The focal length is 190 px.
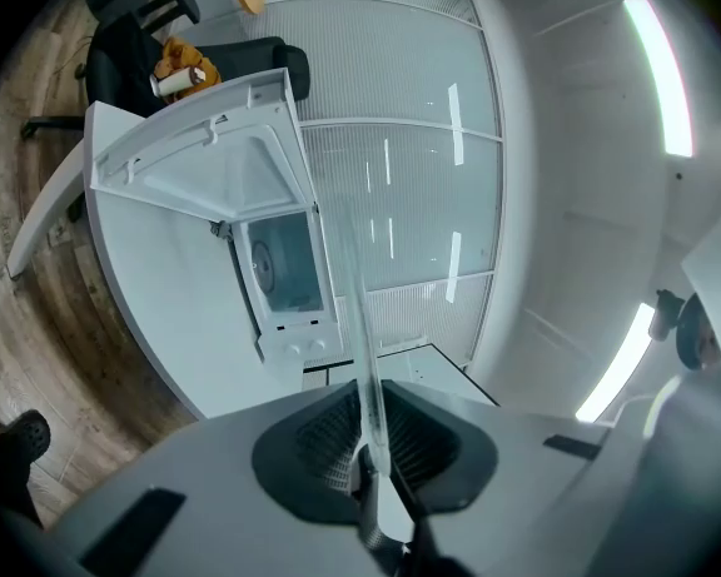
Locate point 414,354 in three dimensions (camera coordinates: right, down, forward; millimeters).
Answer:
(437, 535, 1435)

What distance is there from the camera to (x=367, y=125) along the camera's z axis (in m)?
0.904

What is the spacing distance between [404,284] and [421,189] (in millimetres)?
666

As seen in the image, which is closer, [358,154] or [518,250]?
[358,154]

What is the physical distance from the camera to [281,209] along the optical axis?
16.19 inches

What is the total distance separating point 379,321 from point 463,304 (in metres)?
0.781

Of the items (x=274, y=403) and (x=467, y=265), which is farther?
(x=467, y=265)

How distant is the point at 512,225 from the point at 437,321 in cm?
107.5

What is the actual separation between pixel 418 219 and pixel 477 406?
127.2 cm

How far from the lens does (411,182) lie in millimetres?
1077

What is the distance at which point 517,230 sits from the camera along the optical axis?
1.346 meters

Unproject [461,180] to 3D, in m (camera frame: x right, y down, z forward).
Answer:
(0.692, -0.752, 1.114)

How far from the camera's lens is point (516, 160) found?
108.3cm

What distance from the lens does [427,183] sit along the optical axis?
3.587 ft

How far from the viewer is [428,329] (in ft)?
5.198

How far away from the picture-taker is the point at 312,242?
473 millimetres

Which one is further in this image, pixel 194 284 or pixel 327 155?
pixel 327 155
